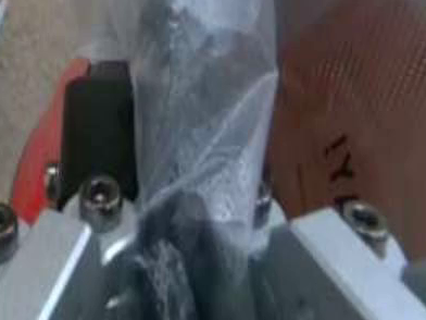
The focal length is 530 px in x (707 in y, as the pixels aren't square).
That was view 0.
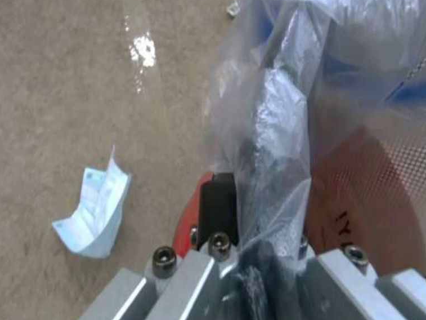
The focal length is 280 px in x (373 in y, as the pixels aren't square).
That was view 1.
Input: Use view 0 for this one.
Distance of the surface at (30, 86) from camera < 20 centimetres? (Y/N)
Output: N
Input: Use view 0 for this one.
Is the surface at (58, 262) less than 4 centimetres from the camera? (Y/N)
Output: N
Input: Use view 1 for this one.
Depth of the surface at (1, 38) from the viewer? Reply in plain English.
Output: 44 centimetres or so.
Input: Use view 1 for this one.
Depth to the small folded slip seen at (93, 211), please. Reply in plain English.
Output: Around 38 centimetres.
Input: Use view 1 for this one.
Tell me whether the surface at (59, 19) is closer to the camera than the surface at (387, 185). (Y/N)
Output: N
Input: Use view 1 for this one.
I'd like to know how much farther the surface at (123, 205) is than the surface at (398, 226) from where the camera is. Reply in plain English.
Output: Around 20 centimetres deeper.
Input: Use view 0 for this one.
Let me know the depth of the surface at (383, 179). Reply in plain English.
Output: I'd say 25 centimetres.
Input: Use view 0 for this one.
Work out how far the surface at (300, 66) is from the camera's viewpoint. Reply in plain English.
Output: The surface at (300, 66) sits about 24 centimetres away.
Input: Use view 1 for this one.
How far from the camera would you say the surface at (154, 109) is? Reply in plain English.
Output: 46 centimetres from the camera.
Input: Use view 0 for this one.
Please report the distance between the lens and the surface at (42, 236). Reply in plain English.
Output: About 8 centimetres.
